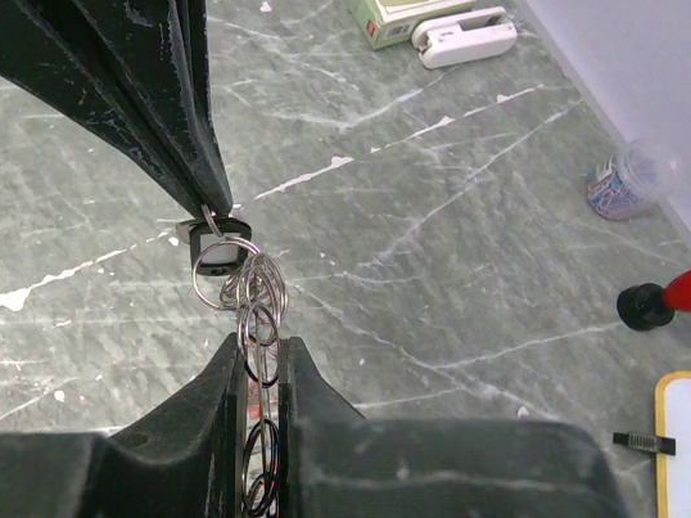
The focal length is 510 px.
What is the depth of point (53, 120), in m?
0.418
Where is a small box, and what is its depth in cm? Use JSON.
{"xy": [389, 7], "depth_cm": 46.9}
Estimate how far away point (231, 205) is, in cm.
16.3
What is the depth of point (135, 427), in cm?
8.3
